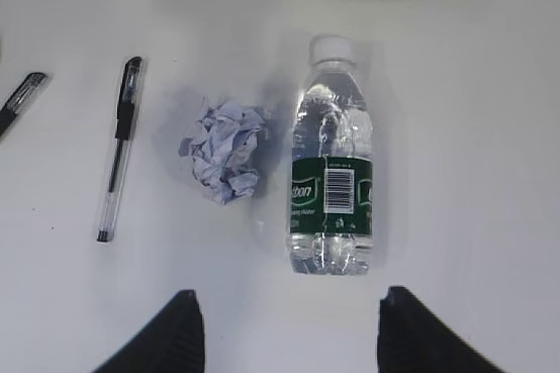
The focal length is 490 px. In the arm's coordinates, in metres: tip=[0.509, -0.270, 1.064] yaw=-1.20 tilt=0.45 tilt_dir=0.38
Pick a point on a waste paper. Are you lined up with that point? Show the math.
Waste paper: at (225, 152)
Where the gripper would land: (283, 238)
Gap right in the picture ≈ -0.039 m
Gap up in the picture ≈ 0.062 m
Picture right, in the arm's axes = (cos(yaw), sin(yaw)) = (cos(-1.20), sin(-1.20)) = (0.362, -0.932)
Picture up, in the arm's axes = (-sin(yaw), cos(yaw)) = (0.932, 0.362)
Move = gap right * picture right + gap up * picture up = -0.039 * (0.362, -0.932) + 0.062 * (0.932, 0.362) = (0.044, 0.059) m
Goal = tip + move = (0.509, -0.270) + (0.044, 0.059) = (0.553, -0.211) m
Distance to move = sqrt(0.044^2 + 0.059^2) = 0.074 m
Lined up (within 0.02 m)? 0.074 >= 0.02, so no
